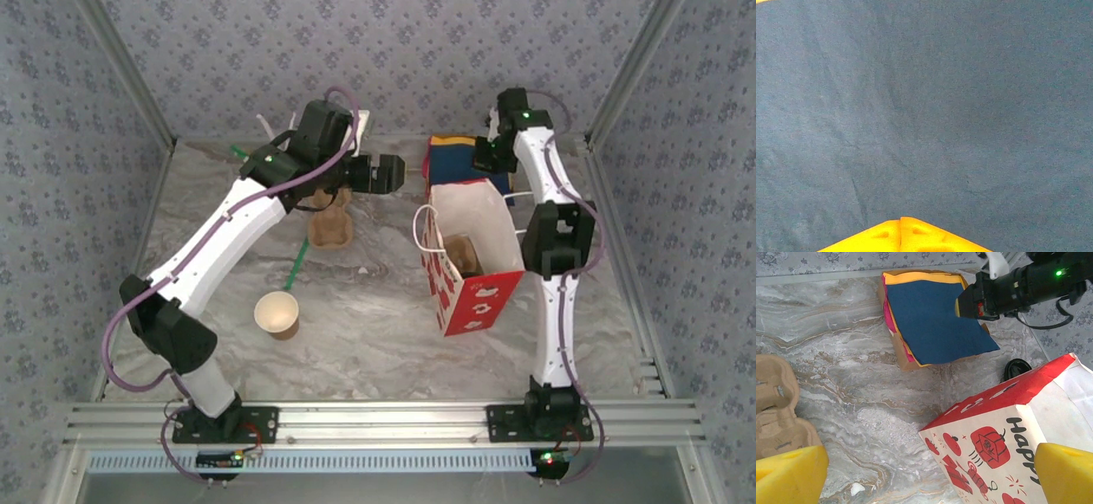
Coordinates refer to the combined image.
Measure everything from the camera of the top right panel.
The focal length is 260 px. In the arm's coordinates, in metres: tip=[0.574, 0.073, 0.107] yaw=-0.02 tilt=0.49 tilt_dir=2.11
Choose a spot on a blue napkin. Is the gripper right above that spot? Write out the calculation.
Blue napkin: pixel (917, 105)
Where the gripper would land: (919, 204)
Offset right in the image ~ 0.001 m
Offset up in the image ~ 0.047 m
Image right, in the arm's axes = (cos(yaw), sin(yaw)) = (cos(-0.02), sin(-0.02)) = (1.000, -0.020)
Image up, in the arm's axes = (-sin(yaw), cos(yaw)) = (0.020, 1.000)
Move = offset right * image right + offset up * image up = 0.001 * (1.000, -0.020) + 0.047 * (0.020, 1.000) = (0.002, 0.047) m
New position = tip + move = (0.574, 0.073) + (0.002, 0.047) = (0.576, 0.120) m
Length of the move = sqrt(0.002**2 + 0.047**2) = 0.047 m
Lined up (within 0.02 m)? 0.047 >= 0.02, so no
